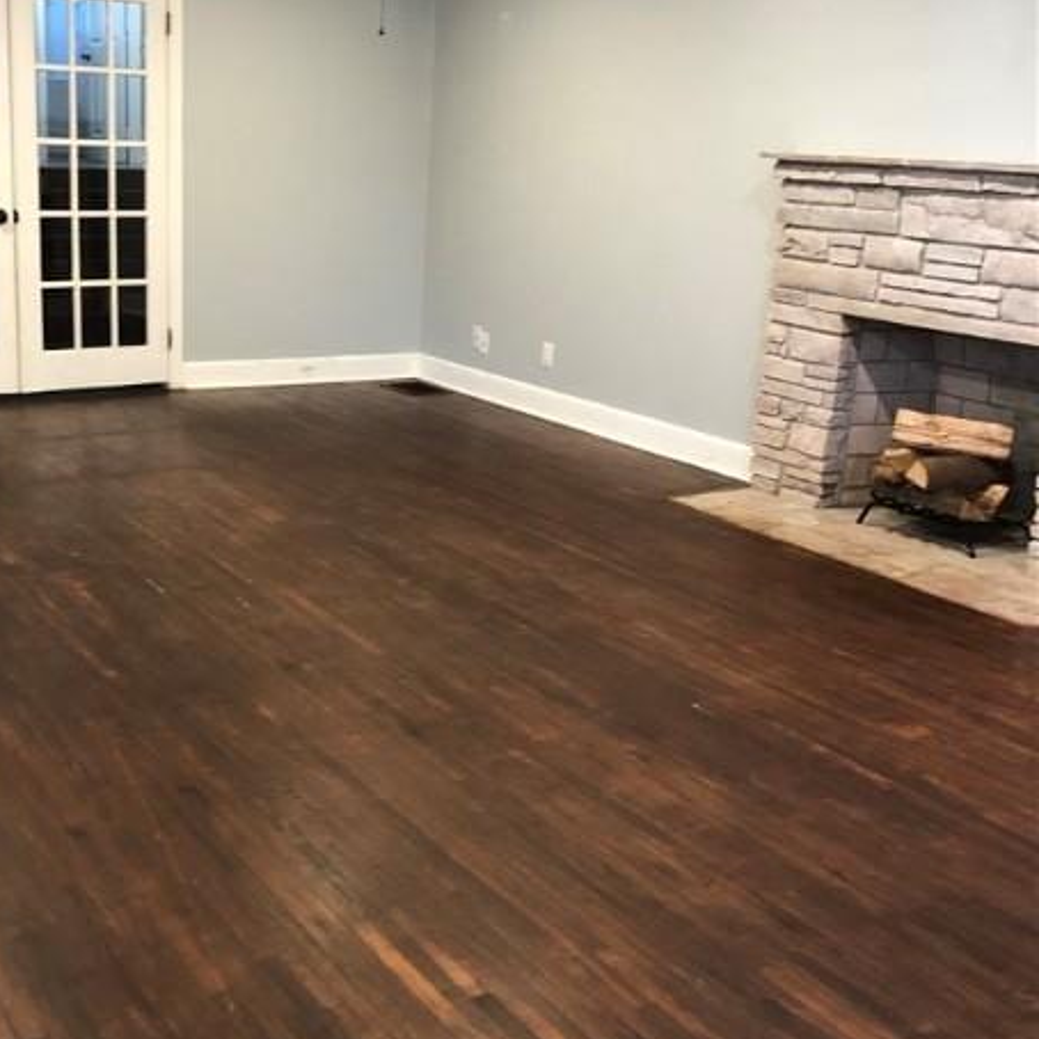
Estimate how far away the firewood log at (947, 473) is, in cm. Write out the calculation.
Opposite edges: (906, 470), (999, 476)
Actual size ≈ 35.1 cm
Apparent size = √((999 - 906)² + (476 - 470)²) = 93 px
Focal length ≈ 1400 px
Distance = focal length · actual size / apparent size = 1400 · 35.1 / 93 = 528.4 cm
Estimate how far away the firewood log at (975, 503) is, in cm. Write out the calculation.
Opposite edges: (930, 504), (1010, 492)
Actual size ≈ 30.4 cm
Apparent size = √((1010 - 930)² + (504 - 492)²) = 81 px
Distance = focal length · actual size / apparent size = 1400 · 30.4 / 81 = 525.4 cm
